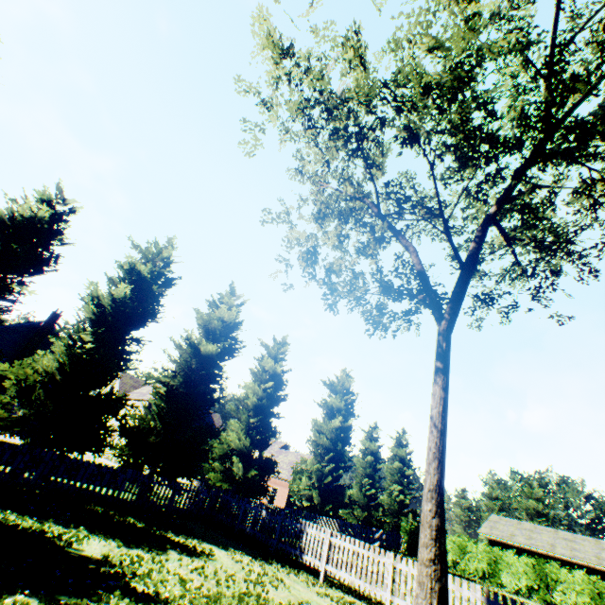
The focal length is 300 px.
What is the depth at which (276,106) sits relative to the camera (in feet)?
46.4

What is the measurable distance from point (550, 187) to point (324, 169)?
1055cm

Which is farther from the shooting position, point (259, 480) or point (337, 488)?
point (337, 488)

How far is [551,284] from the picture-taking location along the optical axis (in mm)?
13352

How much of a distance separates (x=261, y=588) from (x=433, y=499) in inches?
199

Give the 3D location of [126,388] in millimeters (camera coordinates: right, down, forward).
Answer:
(-27410, 13301, 47031)

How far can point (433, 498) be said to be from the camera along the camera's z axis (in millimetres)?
8305

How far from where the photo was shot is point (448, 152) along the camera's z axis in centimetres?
1296

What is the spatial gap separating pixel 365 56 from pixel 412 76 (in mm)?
1824

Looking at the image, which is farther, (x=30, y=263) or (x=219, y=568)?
(x=30, y=263)

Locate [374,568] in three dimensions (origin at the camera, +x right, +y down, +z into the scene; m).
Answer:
(2.33, 8.59, 9.77)

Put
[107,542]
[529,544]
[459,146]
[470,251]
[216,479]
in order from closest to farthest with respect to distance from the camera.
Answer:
[107,542] < [470,251] < [459,146] < [216,479] < [529,544]

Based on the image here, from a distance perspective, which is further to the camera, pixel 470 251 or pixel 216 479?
pixel 216 479

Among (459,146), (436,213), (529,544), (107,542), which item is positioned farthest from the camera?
(529,544)

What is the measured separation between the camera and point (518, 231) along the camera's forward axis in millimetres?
15281

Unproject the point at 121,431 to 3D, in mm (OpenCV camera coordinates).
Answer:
(-8472, 6039, 14156)

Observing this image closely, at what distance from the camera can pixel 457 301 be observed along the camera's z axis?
1100cm

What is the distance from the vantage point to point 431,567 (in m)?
7.49

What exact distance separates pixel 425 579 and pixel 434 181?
1175 cm

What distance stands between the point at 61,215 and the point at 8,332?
28.7 m

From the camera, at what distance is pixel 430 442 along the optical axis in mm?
9078

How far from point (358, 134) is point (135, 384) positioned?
51.3 m

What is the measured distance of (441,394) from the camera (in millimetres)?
9633
